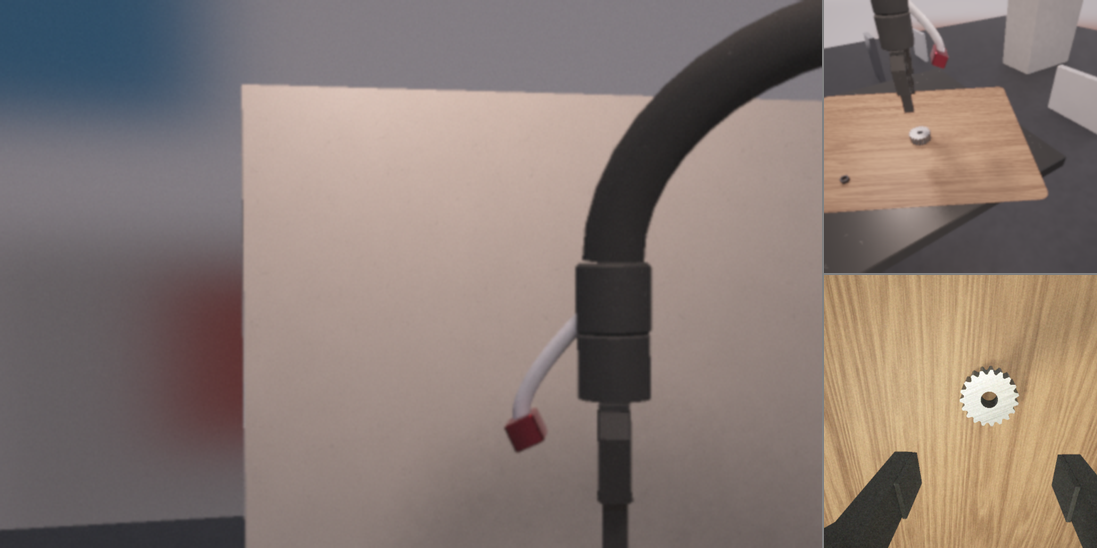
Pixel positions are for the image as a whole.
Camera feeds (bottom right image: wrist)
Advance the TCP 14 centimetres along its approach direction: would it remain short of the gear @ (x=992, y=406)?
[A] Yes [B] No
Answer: B
